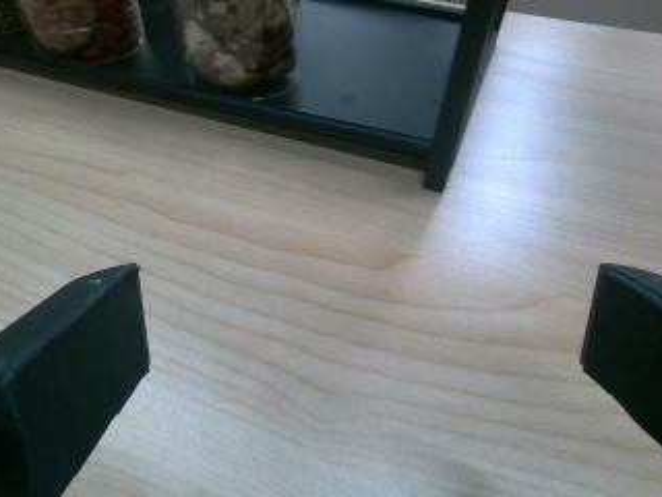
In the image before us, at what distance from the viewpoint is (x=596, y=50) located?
33.7 centimetres

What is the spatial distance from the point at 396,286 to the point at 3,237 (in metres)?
0.153

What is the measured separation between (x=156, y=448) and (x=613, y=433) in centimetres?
12.8

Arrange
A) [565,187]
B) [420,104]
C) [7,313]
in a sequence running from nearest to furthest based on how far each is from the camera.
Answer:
[7,313], [565,187], [420,104]

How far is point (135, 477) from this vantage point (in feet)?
0.376

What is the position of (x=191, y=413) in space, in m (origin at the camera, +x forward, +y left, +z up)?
(0.127, 0.040, -0.047)

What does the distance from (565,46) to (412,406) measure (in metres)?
0.327

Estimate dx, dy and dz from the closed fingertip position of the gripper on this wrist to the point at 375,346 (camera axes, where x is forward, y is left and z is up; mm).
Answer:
(33, -7, -25)

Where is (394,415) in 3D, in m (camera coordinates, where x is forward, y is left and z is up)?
(0.130, -0.018, -0.048)

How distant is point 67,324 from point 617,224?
209mm

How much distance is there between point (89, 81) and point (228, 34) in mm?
102

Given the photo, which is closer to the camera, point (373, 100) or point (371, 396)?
point (371, 396)

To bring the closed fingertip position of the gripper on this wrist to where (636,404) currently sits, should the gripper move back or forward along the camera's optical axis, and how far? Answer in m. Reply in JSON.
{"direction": "back", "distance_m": 0.033}

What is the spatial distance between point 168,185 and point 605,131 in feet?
0.775

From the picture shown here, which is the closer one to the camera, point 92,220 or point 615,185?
point 92,220

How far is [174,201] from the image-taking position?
0.630 feet

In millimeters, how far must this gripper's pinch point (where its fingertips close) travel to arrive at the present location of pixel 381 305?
48

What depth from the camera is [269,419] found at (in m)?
0.127

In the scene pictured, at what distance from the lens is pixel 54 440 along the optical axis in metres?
0.061

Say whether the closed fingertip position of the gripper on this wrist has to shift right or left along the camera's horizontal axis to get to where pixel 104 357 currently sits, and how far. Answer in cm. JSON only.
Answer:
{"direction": "left", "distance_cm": 4.5}

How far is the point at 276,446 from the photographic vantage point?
0.122 metres

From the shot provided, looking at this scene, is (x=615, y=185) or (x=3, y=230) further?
(x=615, y=185)

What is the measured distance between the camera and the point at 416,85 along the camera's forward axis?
0.255m

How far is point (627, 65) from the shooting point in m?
0.321

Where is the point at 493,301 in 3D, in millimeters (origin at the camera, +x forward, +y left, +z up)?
(162, -58, -19)

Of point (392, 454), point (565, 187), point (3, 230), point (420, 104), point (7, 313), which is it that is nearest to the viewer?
point (392, 454)

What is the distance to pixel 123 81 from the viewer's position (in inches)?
9.54
